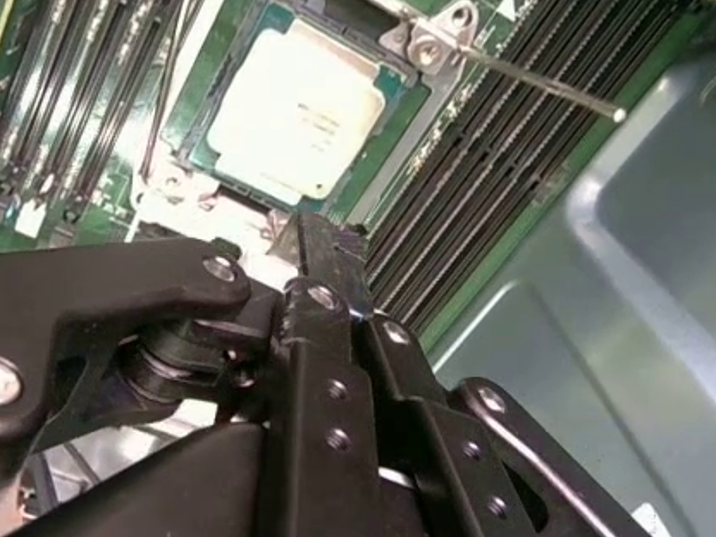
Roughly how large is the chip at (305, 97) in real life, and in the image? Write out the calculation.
Actual size: about 4.9 cm
Endpoints: (253, 187), (338, 43)
Apparent size = sqrt((338 - 253)^2 + (187 - 43)^2) = 167 px
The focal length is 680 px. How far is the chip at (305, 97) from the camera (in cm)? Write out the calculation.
Distance = focal length * actual size / apparent size = 680 * 4.9 / 167 = 20.0 cm
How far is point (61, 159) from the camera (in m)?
0.208
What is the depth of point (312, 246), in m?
0.150
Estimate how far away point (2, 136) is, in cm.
20.1
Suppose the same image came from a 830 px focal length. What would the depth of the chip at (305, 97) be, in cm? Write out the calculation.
Distance = focal length * actual size / apparent size = 830 * 4.9 / 167 = 24.4 cm
